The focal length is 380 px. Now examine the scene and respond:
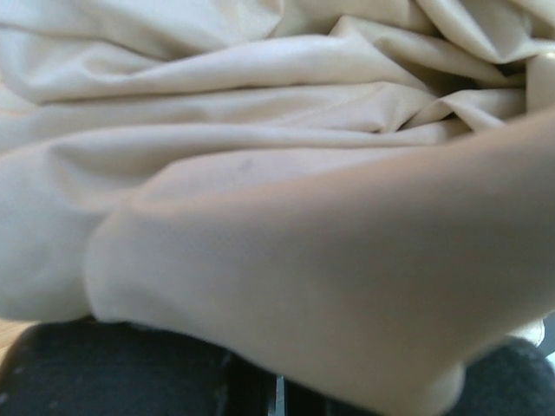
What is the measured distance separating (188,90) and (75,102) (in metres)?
0.029

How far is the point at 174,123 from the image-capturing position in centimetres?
9.4

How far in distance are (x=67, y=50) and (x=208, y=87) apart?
3.5 cm

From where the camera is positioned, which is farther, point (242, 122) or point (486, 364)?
point (242, 122)

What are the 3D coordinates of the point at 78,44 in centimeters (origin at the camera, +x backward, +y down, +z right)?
(-9.1, -3.9, -4.8)

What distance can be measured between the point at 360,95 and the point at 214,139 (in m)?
0.039

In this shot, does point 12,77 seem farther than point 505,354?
Yes

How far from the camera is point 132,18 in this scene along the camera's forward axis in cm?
8.7

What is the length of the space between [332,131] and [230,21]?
3.7 cm

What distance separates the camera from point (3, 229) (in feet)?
0.226

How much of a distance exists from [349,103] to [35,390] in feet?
0.283

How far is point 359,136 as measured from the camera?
0.313 feet

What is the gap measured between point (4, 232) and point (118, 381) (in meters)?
0.054

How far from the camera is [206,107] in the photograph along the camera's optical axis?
94 mm

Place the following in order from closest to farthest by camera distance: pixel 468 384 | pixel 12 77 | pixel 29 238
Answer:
pixel 468 384
pixel 29 238
pixel 12 77

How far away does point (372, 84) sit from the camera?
99 millimetres

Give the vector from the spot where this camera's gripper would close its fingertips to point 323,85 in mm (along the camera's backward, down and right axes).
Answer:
(53, -50, 10)

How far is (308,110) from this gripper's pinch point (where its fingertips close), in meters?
0.069

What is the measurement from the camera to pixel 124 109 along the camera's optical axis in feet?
0.308

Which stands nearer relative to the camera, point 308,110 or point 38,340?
point 38,340

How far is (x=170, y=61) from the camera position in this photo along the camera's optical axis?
94 mm

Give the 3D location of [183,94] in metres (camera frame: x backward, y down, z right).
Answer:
(-0.094, -0.028, -0.024)

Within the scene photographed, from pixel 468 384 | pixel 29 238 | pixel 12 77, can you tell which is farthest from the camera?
pixel 12 77

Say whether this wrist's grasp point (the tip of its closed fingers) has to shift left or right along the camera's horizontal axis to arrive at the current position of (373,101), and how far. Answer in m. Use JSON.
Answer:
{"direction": "right", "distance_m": 0.023}

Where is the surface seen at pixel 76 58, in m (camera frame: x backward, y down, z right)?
(-0.091, -0.036, -0.048)

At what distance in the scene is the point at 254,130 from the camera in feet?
0.303
